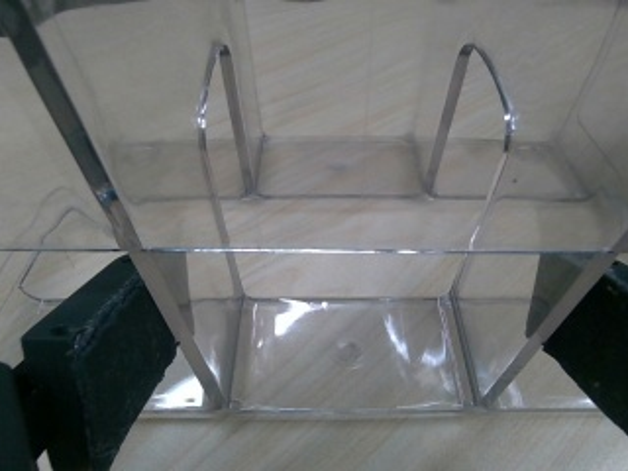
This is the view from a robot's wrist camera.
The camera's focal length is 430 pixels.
(1) Which one is less deep in the scene, point <448, 450> or point <448, 311>?
Solution: point <448, 450>
(2) Point <67, 420> to point <379, 313>, how far? Report lengths in cm. Number only.
Solution: 11.6
(3) Let me know the depth of point <67, 420>. Report lengths in cm. Number only.
Solution: 6.0
(4) How far into the scene is point <360, 265>, counting from the camera? Report lengths in cm. Number only.
Solution: 17.5
